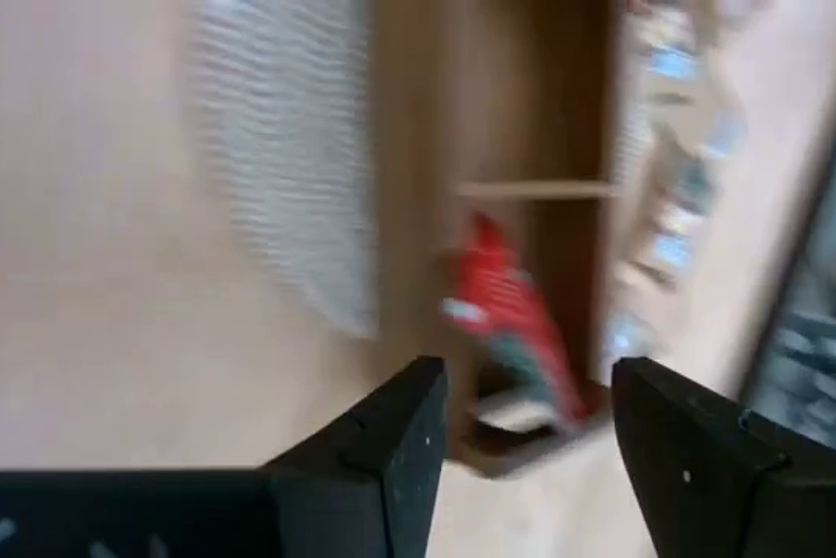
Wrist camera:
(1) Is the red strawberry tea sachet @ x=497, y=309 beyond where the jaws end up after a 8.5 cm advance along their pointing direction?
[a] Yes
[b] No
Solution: [b]
